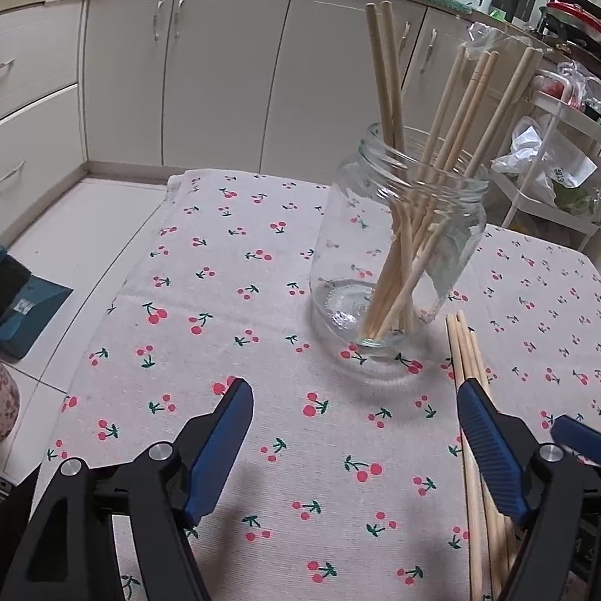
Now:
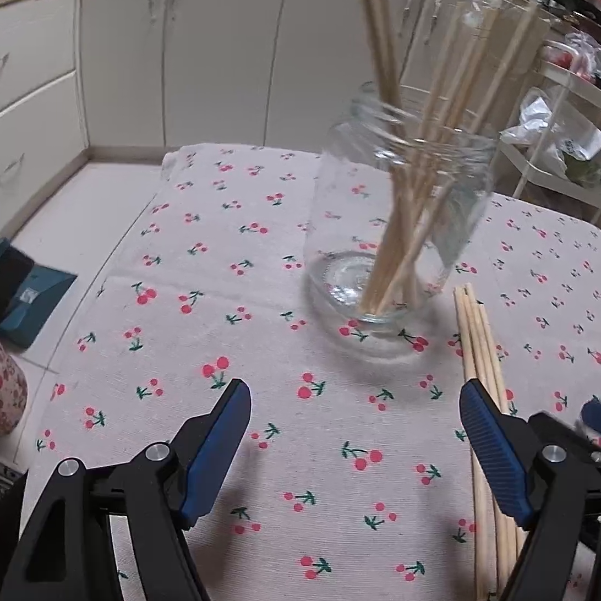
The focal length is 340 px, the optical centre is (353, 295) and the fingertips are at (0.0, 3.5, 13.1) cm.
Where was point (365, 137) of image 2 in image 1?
[369, 175]
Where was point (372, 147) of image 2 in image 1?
[375, 185]
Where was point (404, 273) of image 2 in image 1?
[402, 301]
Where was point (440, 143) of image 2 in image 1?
[437, 185]
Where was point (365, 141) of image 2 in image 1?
[369, 179]
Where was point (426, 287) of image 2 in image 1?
[420, 314]
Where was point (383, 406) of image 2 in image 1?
[382, 424]
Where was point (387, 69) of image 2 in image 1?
[392, 110]
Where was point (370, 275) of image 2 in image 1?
[370, 303]
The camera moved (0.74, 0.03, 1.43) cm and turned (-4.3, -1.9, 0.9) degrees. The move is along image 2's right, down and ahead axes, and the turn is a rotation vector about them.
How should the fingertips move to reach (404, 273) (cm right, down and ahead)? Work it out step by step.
In image 1: (402, 301)
Lens distortion: too large to triangulate
Depth by eye ≈ 17.0 cm
Right of the camera = (x - centre x) · depth / focal length = (404 - 353) · 17.0 / 340 = 2.5 cm
Down from the camera = (y - centre y) · depth / focal length = (273 - 295) · 17.0 / 340 = -1.1 cm
From the fingertips = (right, down, depth) - fingertips = (2.5, -1.1, 17.0) - (0.0, 3.5, 13.1) = (2.5, -4.6, 3.9) cm
Would the fingertips close on that exact spot? no
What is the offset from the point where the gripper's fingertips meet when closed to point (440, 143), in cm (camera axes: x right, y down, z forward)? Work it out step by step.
In image 1: (437, 185)
Lens distortion: too large to triangulate
Depth by eye ≈ 11.8 cm
Right of the camera ≈ 3.3 cm
Down from the camera ≈ -5.8 cm
From the fingertips = (right, down, depth) - fingertips = (3.3, -5.8, 11.8) - (0.0, 3.5, 13.1) = (3.3, -9.3, -1.3) cm
Would the fingertips close on that exact spot? no
